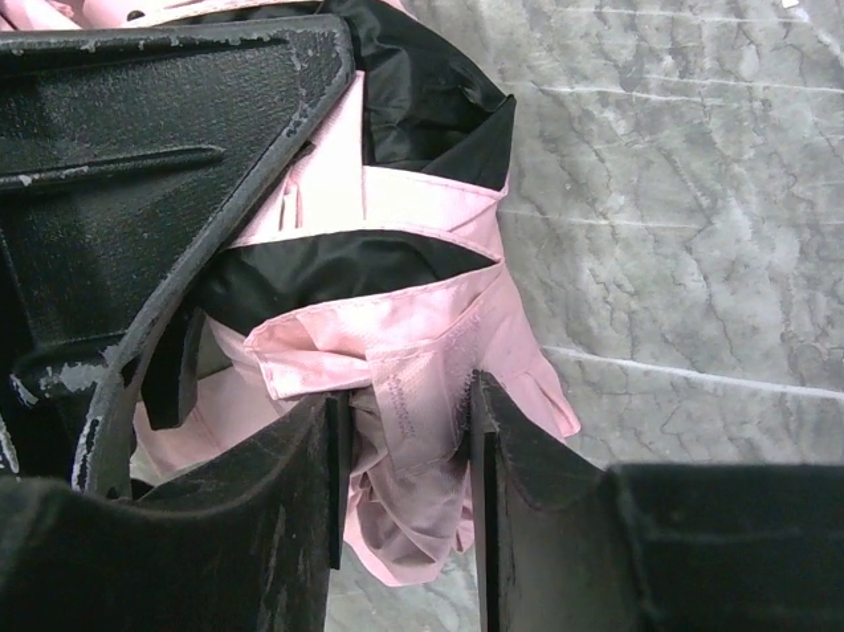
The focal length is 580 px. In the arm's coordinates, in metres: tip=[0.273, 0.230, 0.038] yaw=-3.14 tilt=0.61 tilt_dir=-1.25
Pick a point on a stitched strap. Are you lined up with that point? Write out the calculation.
Stitched strap: at (416, 374)
Where the gripper would land if it went straight down: (416, 383)
Offset right in the picture ≈ 0.006 m
Offset up in the picture ≈ 0.011 m
Picture right, in the arm's axes = (cos(yaw), sin(yaw)) = (cos(-3.14), sin(-3.14)) = (-1.000, -0.002)
Picture up, in the arm's axes = (-sin(yaw), cos(yaw)) = (0.002, -1.000)
Move = offset right · picture right + offset up · picture up = 0.006 · (-1.000, -0.002) + 0.011 · (0.002, -1.000) = (-0.006, -0.011) m
New position = tip + move = (0.273, 0.230) + (-0.006, -0.011) = (0.267, 0.219) m
Distance to move = √((-0.006)² + (-0.011)²) = 0.013 m
Lined up (within 0.02 m)? 0.013 < 0.02, so yes
